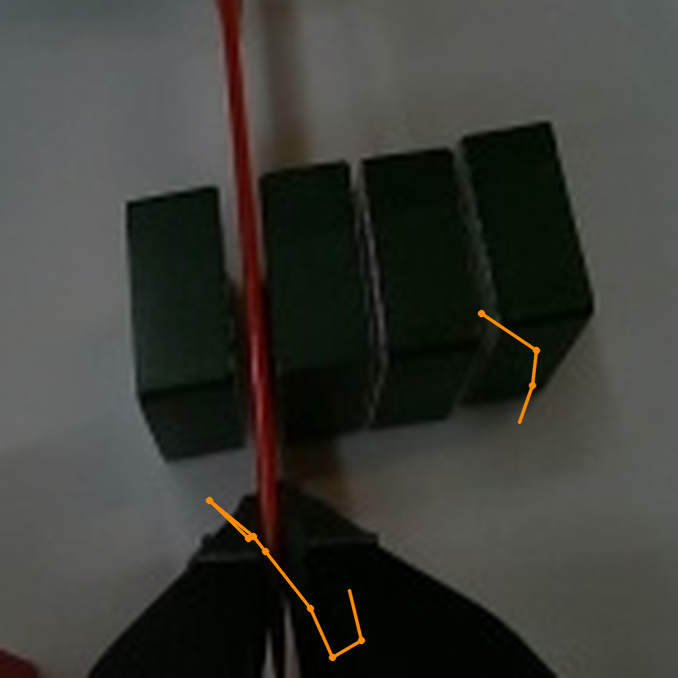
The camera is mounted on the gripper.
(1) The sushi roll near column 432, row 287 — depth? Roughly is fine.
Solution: about 15 cm
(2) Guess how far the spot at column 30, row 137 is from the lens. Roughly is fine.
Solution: about 20 cm
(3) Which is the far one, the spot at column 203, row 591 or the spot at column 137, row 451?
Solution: the spot at column 137, row 451
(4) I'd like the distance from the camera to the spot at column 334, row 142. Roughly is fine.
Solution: about 20 cm
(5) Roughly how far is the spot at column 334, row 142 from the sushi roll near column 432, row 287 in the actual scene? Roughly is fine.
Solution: about 6 cm
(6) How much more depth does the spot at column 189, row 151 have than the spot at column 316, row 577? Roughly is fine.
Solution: about 9 cm
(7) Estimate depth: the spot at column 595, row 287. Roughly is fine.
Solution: about 19 cm
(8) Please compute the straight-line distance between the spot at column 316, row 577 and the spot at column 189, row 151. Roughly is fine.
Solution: about 12 cm
